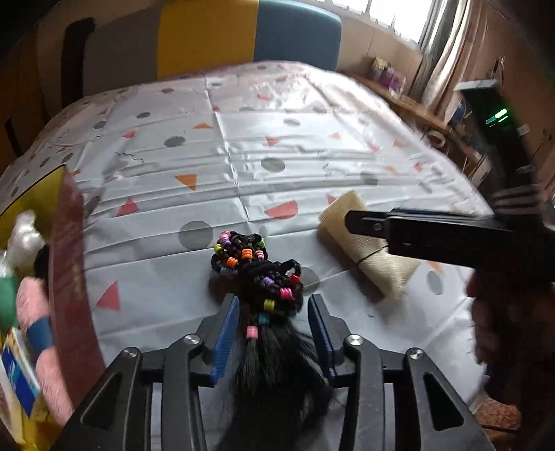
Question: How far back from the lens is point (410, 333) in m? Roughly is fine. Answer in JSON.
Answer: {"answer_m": 0.15}

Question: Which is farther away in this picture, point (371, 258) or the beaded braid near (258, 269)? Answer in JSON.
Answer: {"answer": "point (371, 258)"}

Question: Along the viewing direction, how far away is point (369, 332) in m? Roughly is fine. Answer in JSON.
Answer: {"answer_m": 0.15}

